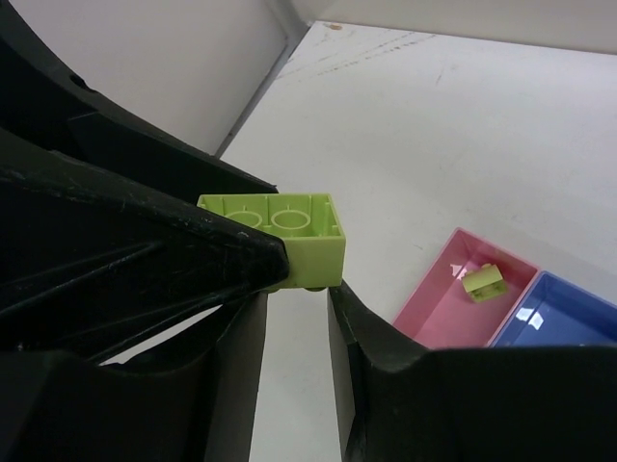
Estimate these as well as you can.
Q1. Does shifting the gripper leftward increase its distance from the blue bin at 557,313? Reply YES or NO.
A1. YES

Q2. What direction should the gripper shift laterally to get farther from the pink bin at 440,317?
A2. left

Q3. Would the gripper's fingertips pass the blue bin at 557,313 on a forward move of 4 cm? Reply YES or NO.
A3. NO

